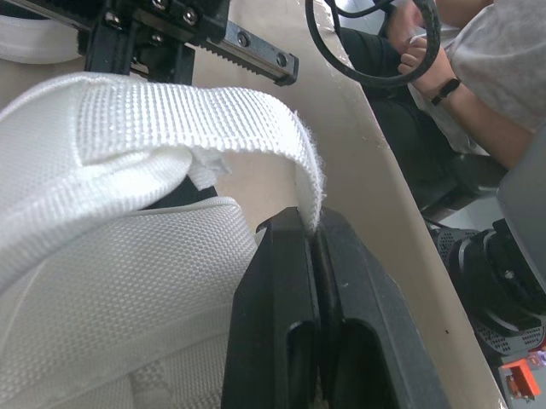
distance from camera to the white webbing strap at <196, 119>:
65 mm
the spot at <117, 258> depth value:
84 mm
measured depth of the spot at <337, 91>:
244 mm
